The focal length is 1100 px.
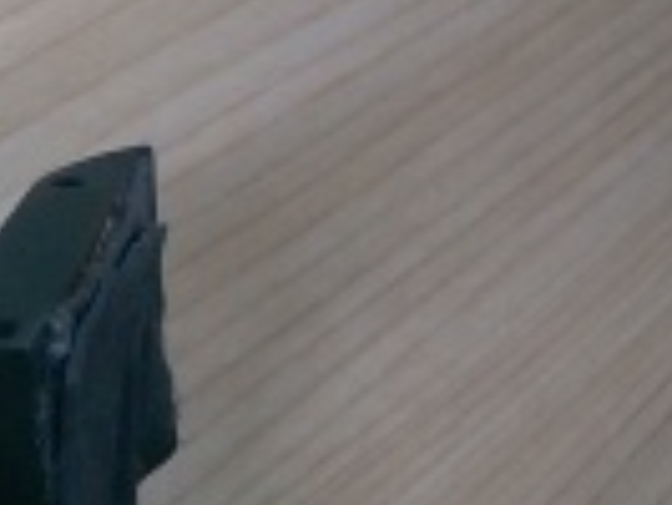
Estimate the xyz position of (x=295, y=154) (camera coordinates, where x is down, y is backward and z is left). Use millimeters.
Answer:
(-15, -170, 6)

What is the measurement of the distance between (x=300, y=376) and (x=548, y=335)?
0.041m

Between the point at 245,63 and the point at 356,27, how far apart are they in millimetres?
21

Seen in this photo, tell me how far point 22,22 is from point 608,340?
103 mm

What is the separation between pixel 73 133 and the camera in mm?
161

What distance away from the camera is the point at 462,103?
0.183 m

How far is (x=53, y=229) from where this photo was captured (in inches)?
3.47

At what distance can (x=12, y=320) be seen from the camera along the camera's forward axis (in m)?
0.075

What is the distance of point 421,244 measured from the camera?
0.560 ft

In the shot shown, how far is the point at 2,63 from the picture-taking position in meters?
0.162

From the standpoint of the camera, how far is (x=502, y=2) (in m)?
0.194

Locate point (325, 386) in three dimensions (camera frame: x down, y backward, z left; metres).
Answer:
(0.019, -0.158, 0.001)

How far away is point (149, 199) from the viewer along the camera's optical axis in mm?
101

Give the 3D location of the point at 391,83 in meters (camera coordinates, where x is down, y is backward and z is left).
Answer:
(-0.028, -0.180, -0.009)

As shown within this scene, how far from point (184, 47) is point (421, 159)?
1.64 inches

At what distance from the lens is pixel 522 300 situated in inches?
6.79

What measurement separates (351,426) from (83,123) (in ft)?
0.194
